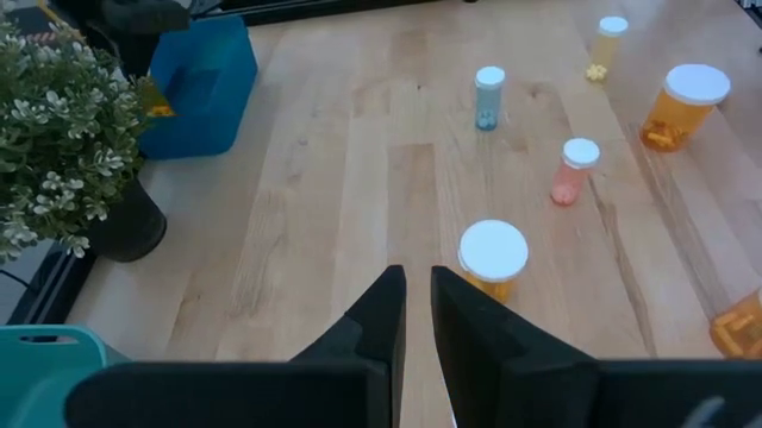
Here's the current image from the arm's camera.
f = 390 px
how much up/down does the arm need to go, in the gripper frame, to face the small white cap at [697, 83] straight on
a: 2.1 in up
b: 2.1 in down
a

Robot, how far forward along the gripper's pointing direction is the pink bottle at [580, 156] from your fingertips?
a: 4.9 in
b: 7.8 in
b

In its own camera frame, must the tool tip rise or drop to point straight at the teal bin at [45, 364]?
a: down
b: up
a

Work out how much the end effector should move sideways and vertically to point at the small amber bottle at [736, 326].
a: 8.6 in right / 3.8 in up
b: 8.6 in left / 3.8 in up
c: 8.6 in right / 3.8 in down
d: 8.6 in left / 3.8 in down
c

Find the distance between the teal bin at [45, 364] and the camera.
a: 11.8 in
b: 7.2 in
c: 4.4 in
a

How far do I shift left or right to line up with the small white cap at [697, 83]?
a: 9.7 in right
b: 9.7 in left
a

Along the line the hand is pointing, how far ahead of the fingertips does the small amber bottle at [736, 326] lie?
a: 6.6 in
b: 4.5 in
b

Measure the sideways offset of the pink bottle at [580, 156] from the jaws.
a: 5.5 in left
b: 5.5 in right
b

